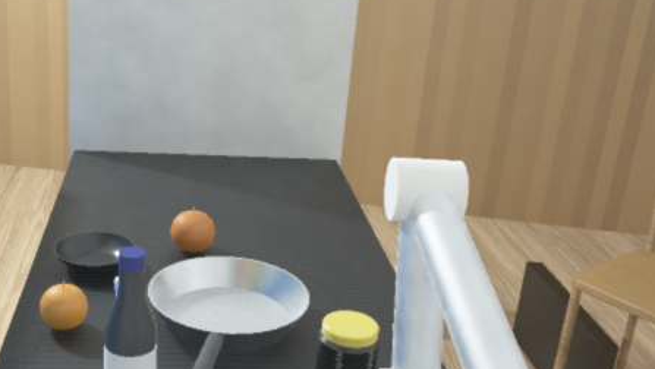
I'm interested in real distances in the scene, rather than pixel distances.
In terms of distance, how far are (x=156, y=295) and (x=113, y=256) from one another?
7.81 inches

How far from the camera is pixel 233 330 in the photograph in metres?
1.23

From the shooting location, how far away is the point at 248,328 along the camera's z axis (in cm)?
123.5

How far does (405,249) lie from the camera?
0.76 m

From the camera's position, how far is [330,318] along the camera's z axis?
1093 mm

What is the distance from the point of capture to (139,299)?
925mm

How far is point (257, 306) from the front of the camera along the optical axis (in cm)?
130.0

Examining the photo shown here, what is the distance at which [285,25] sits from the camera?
189.1 cm

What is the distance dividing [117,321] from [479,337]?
1.473 feet

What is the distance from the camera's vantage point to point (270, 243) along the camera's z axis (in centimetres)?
153.4

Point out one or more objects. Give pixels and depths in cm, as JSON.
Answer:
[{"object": "pan", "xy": [226, 308], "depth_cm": 128.5}, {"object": "jar", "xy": [346, 358], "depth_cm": 105.9}, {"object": "bottle", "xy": [129, 353], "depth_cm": 92.7}]

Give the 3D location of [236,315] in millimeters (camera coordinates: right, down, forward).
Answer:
(-137, 198, 1267)

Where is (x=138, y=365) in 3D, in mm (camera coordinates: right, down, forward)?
(-212, 204, 936)

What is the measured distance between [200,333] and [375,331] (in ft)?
0.80
